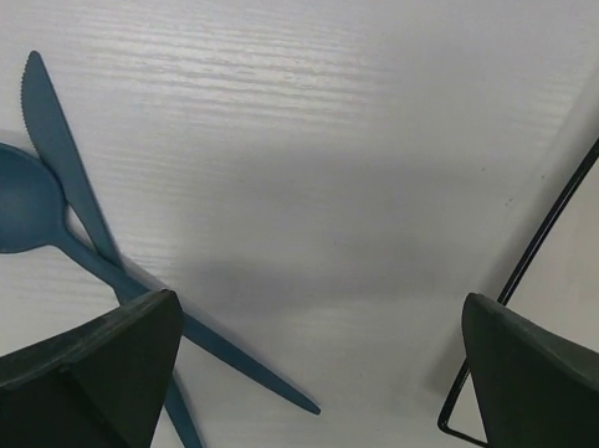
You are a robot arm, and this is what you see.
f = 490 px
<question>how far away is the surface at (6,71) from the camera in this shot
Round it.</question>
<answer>19 cm</answer>
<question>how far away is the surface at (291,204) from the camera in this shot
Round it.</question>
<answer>20 cm</answer>
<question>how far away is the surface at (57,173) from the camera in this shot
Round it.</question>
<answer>20 cm</answer>
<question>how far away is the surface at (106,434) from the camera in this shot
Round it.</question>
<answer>10 cm</answer>
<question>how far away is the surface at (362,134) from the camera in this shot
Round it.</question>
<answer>20 cm</answer>
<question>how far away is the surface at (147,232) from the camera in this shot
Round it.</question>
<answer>20 cm</answer>
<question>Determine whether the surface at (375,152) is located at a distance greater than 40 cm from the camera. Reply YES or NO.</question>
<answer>NO</answer>
